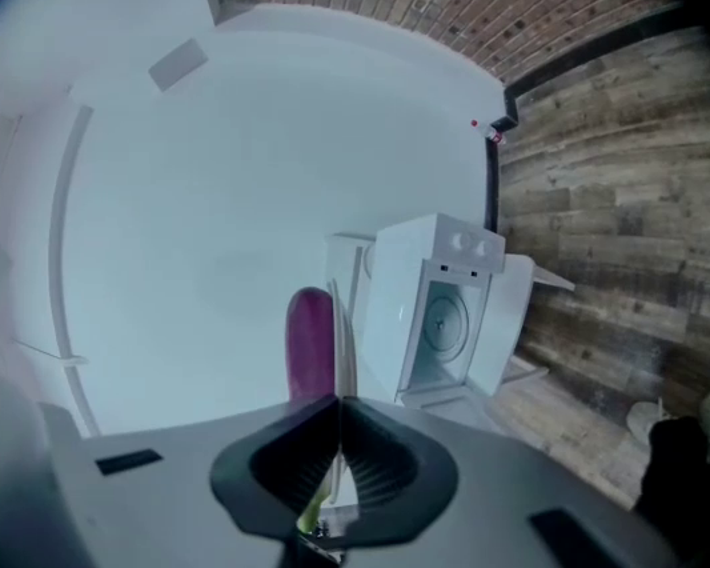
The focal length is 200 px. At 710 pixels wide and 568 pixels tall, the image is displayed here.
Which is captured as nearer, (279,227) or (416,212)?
(279,227)

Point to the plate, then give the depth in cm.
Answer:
[343,338], 12.5 cm

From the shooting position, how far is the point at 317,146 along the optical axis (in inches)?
25.09

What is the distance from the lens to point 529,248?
0.738 meters

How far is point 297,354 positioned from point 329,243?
1.920ft

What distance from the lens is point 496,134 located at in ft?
2.585

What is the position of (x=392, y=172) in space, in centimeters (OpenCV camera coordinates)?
(14.6, -43.0, 72.1)

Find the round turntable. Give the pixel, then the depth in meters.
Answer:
(444, 326), 0.620 meters

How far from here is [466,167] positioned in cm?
80.9

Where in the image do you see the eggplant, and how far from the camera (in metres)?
(308,346), 0.134 metres

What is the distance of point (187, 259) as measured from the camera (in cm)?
57.5

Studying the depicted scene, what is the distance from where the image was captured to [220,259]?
1.995 ft

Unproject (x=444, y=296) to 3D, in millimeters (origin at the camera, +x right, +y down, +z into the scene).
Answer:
(293, 40, 632)

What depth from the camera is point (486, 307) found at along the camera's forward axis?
1.673 ft

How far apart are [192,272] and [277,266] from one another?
315 millimetres

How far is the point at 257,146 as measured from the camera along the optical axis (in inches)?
23.00

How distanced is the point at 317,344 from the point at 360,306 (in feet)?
1.983

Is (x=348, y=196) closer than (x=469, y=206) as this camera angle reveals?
Yes

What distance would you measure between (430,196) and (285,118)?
0.640m
